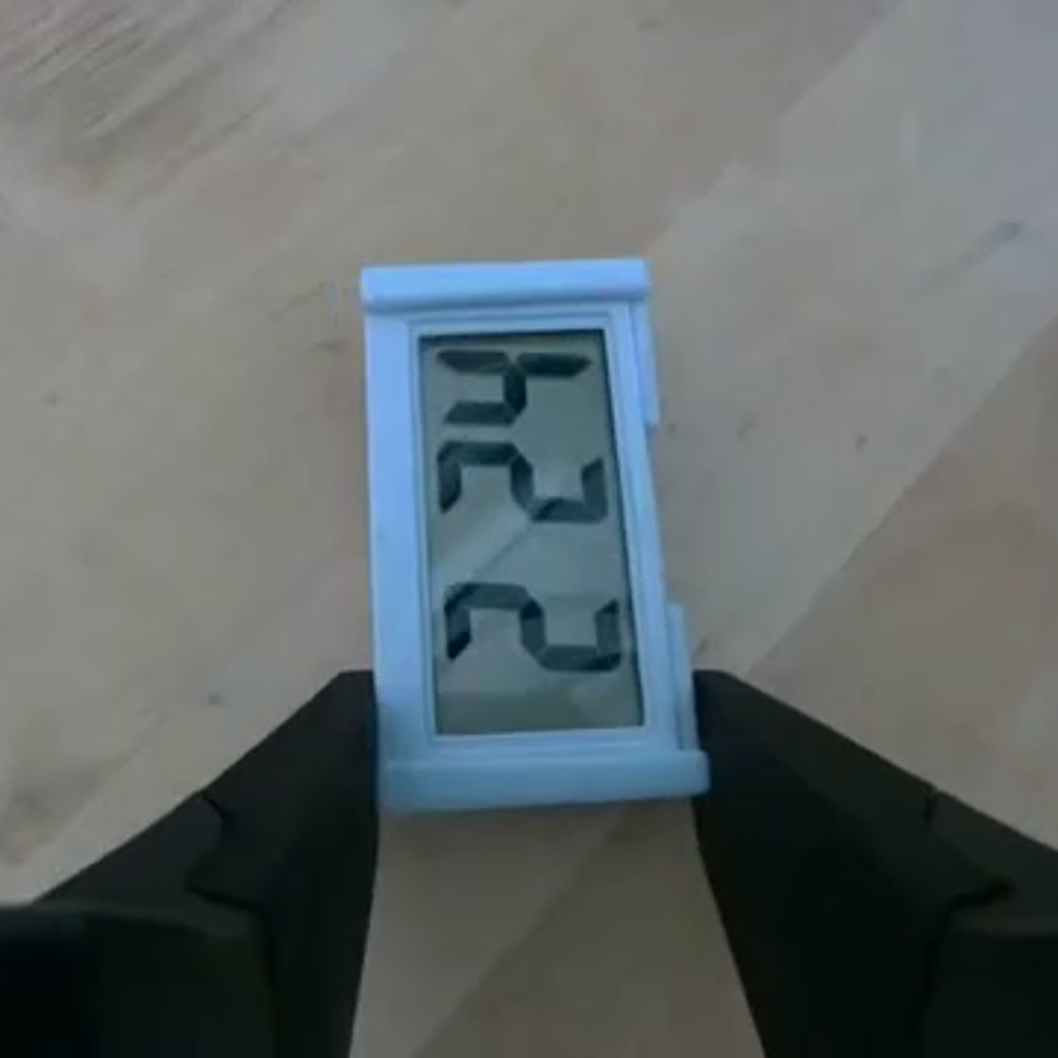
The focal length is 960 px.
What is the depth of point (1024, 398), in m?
0.121
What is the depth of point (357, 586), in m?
0.113
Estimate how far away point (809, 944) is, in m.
0.076
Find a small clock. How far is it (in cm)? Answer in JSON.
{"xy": [533, 674], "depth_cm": 10.1}
